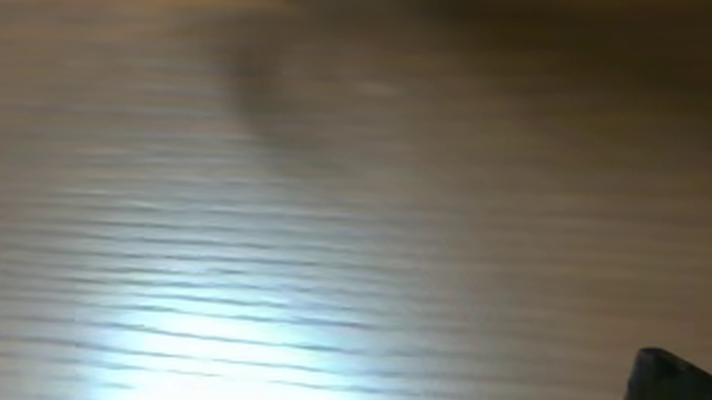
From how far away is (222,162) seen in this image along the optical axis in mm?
170

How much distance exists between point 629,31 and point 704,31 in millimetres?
16

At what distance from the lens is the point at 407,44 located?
163mm

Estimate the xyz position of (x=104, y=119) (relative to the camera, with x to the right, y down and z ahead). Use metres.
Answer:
(-0.063, -0.020, 0.169)

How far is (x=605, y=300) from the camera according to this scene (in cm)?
17.2

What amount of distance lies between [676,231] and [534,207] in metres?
0.032

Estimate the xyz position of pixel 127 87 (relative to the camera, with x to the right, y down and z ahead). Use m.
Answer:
(-0.057, -0.028, 0.167)

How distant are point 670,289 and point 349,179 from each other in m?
0.078

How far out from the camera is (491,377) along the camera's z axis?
0.580 feet

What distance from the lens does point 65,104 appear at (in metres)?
0.168

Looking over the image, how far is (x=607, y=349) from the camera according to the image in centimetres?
17.4

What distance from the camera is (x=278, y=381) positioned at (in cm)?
17.9

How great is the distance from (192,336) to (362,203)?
5.6 centimetres

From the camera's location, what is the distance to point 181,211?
172mm

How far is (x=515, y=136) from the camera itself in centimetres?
16.6

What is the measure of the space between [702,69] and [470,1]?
0.053 metres

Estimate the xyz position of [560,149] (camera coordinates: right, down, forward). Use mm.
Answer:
(46, -12, 166)

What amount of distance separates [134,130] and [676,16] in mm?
128
